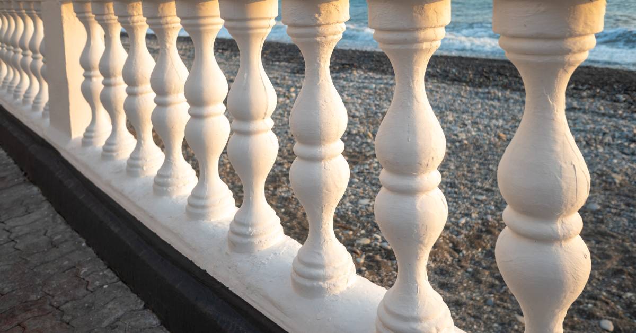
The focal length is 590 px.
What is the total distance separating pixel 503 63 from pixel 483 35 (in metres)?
8.35

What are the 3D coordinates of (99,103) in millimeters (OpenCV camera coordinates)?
(-1121, -326, 3057)

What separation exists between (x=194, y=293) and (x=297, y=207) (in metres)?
2.02

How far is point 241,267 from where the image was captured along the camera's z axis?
1.91 m

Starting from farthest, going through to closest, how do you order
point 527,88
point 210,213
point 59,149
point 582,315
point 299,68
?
point 299,68 → point 59,149 → point 582,315 → point 210,213 → point 527,88

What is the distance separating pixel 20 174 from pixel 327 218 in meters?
3.09

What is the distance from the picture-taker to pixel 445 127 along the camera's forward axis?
6.37 metres

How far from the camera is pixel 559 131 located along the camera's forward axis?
1.03 metres

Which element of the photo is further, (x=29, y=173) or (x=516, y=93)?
(x=516, y=93)

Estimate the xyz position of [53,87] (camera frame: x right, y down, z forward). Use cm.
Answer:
(-155, -46, 349)

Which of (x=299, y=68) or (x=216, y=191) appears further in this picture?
(x=299, y=68)

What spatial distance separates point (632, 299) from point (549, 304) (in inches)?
77.3

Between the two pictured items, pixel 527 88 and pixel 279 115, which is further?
pixel 279 115

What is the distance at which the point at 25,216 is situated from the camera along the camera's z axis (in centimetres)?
334

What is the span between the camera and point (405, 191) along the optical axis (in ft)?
4.25

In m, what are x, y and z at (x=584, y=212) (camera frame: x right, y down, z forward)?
(1.74, 0.30, 3.88)

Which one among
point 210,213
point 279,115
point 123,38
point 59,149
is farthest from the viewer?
point 123,38

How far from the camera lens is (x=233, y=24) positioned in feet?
5.69

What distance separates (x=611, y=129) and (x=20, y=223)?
5.56m

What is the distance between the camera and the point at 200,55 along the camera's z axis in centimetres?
202

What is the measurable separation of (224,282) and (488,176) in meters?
3.17

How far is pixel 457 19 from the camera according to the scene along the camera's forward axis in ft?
75.0

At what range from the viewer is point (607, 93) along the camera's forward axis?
27.1 feet
